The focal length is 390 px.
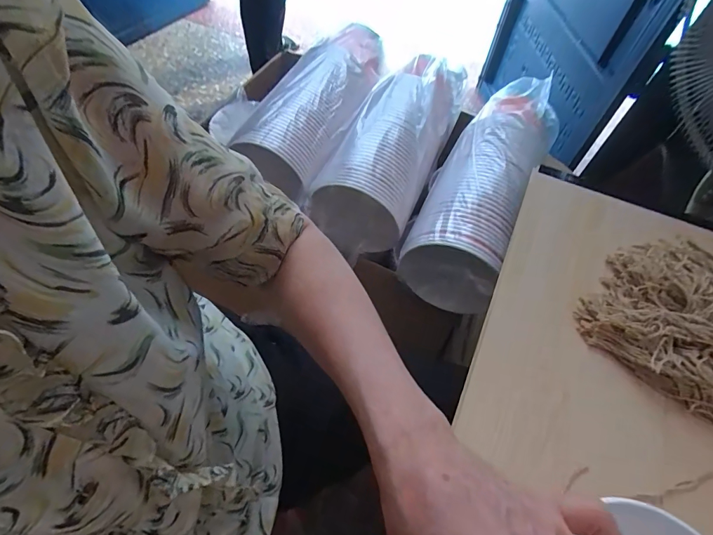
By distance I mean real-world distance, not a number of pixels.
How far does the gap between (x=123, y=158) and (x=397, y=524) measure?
0.24 meters

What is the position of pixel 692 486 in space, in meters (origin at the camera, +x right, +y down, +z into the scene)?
(0.318, 0.207, 0.372)

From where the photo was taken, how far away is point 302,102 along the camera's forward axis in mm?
705

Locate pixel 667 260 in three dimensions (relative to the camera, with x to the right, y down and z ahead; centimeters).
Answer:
(39.3, -0.9, 49.8)

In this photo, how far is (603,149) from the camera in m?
1.23

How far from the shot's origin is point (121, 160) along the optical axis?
211 mm

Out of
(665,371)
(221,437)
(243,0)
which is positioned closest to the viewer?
(221,437)

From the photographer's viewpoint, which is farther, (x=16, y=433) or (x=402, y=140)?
(x=402, y=140)

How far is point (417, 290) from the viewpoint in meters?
0.67

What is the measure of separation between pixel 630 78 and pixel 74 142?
1300 millimetres

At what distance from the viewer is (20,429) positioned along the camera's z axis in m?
0.19

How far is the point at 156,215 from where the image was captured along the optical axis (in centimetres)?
22.9

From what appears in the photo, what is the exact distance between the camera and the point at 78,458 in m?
0.21

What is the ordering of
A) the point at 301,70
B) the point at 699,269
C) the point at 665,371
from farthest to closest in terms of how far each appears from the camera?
the point at 301,70, the point at 699,269, the point at 665,371

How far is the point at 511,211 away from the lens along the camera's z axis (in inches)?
23.33

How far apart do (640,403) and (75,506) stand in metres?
0.47

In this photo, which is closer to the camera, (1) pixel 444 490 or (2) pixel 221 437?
(1) pixel 444 490

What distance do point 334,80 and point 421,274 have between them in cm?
41.0

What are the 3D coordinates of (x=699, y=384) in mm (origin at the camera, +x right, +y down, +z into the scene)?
(349, 119, 401)

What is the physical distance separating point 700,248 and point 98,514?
0.69 metres

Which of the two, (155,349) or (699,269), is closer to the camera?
(155,349)

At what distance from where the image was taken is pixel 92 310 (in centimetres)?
18.2

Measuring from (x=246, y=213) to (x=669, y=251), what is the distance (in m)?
0.55
